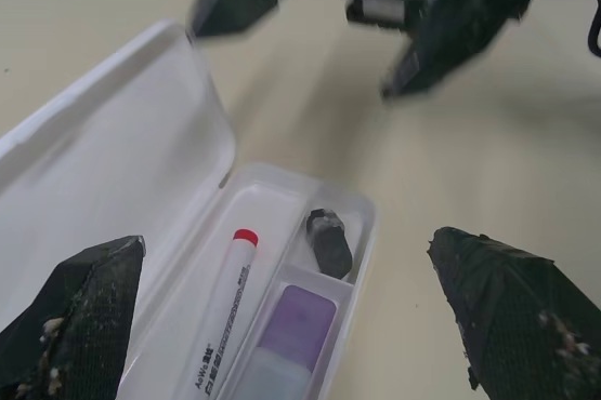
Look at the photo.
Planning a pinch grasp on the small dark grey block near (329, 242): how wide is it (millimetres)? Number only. 18
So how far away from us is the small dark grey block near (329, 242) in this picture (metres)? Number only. 0.228
